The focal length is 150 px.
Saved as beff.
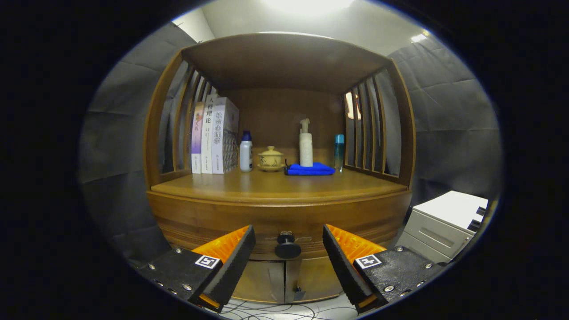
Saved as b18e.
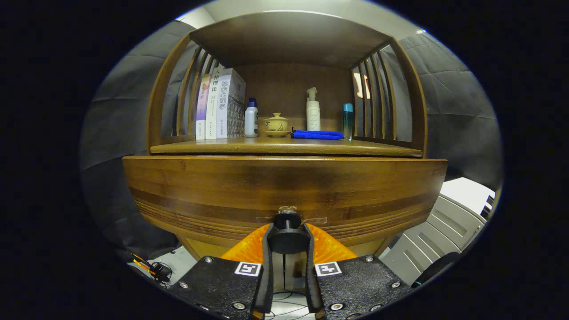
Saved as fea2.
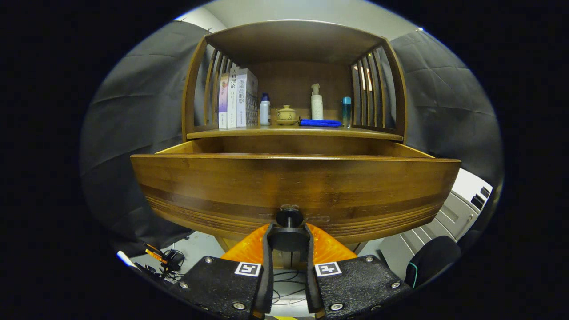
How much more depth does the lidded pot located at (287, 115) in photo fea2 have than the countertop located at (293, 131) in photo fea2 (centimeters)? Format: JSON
{"answer_cm": 19.7}
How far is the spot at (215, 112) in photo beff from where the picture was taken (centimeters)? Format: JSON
{"answer_cm": 34.2}
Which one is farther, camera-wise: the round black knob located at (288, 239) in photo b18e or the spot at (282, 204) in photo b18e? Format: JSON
{"answer": "spot at (282, 204) in photo b18e"}
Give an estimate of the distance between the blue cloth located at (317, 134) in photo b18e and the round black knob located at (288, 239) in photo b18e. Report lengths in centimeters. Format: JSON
{"answer_cm": 31.4}
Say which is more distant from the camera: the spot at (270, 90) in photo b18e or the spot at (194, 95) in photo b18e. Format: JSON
{"answer": "spot at (270, 90) in photo b18e"}
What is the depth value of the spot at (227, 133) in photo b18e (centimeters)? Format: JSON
{"answer_cm": 36.3}
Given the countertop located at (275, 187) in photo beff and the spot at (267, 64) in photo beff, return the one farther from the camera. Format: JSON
{"answer": "spot at (267, 64) in photo beff"}
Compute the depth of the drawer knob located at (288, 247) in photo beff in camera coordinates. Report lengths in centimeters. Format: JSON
{"answer_cm": 16.1}
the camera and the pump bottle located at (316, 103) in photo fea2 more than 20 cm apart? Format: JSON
{"answer": true}
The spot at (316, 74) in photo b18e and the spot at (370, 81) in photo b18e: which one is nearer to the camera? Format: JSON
{"answer": "spot at (370, 81) in photo b18e"}
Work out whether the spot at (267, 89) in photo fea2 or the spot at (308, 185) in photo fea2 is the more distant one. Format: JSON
{"answer": "spot at (267, 89) in photo fea2"}
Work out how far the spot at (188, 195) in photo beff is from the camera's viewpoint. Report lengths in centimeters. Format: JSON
{"answer_cm": 19.2}
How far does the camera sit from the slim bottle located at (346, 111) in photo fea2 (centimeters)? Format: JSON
{"answer_cm": 48.3}
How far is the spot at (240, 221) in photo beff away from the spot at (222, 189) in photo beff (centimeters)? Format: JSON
{"answer_cm": 8.0}
